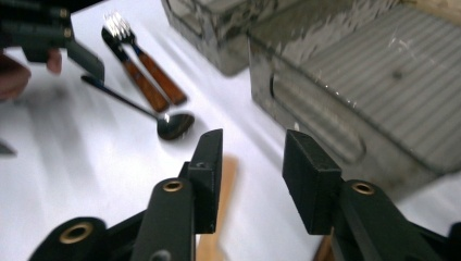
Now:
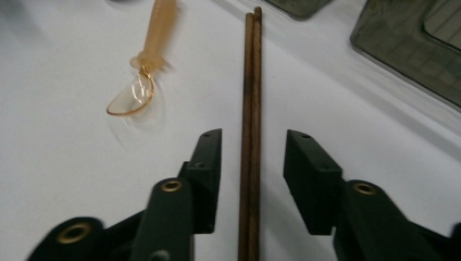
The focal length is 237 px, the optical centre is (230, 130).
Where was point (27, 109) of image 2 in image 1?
out of view
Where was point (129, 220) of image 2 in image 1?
on the gripper
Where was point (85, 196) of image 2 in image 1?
out of view
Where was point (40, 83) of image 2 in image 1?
hidden
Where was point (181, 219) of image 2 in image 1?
on the gripper
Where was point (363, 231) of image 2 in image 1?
on the gripper
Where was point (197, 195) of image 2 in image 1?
on the gripper
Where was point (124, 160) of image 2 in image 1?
out of view
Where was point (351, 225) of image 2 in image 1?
on the gripper
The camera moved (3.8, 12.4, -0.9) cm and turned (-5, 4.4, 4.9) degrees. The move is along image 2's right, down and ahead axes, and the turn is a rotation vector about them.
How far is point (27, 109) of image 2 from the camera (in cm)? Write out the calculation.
In image 1: out of view, so can't triangulate
Depth by eye ~ 17.7 cm
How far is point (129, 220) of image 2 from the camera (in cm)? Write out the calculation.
In image 1: it moves with the camera, so can't triangulate
Depth by eye ~ 6.6 cm
